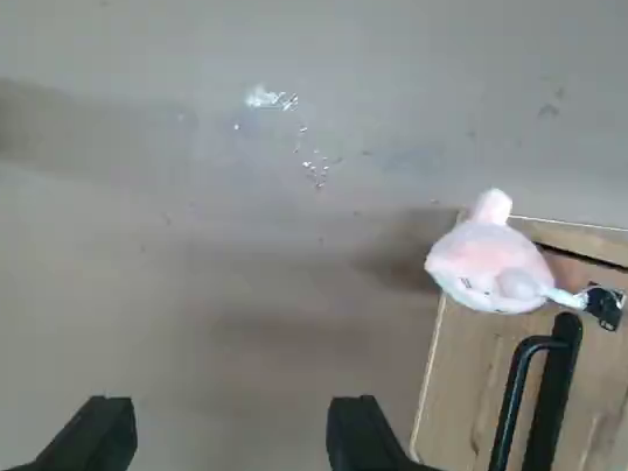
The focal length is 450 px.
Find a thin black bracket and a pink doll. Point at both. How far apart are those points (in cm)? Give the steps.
Thin black bracket: at (557, 396), depth ~ 33.0 cm
Pink doll: at (490, 266), depth ~ 32.9 cm
Difference across the image ~ 10.9 cm
Depth difference = 33.0 - 32.9 = 0.1 cm
Straight-line distance = sqrt(difference across the image**2 + depth difference**2) = sqrt(10.9**2 + 0.1**2) = 10.9 cm
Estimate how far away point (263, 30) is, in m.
0.53
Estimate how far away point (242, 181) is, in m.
0.56
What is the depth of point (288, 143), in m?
0.55
